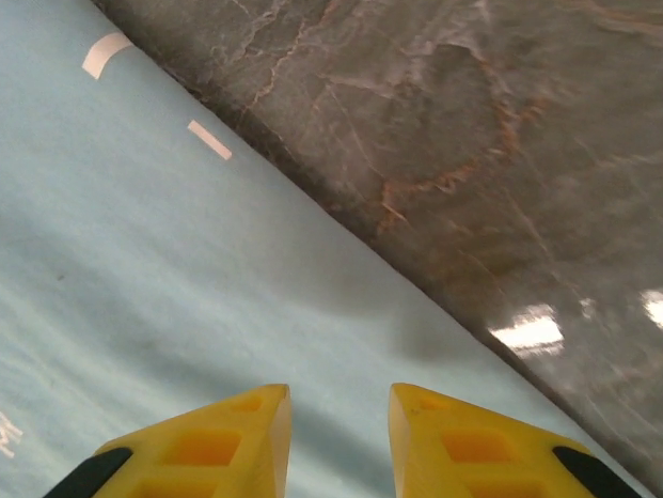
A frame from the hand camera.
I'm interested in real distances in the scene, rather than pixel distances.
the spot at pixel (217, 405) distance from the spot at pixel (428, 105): 7.6 cm
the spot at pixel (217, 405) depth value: 8.0 cm
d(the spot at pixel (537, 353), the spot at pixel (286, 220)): 7.3 cm
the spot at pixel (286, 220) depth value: 11.1 cm
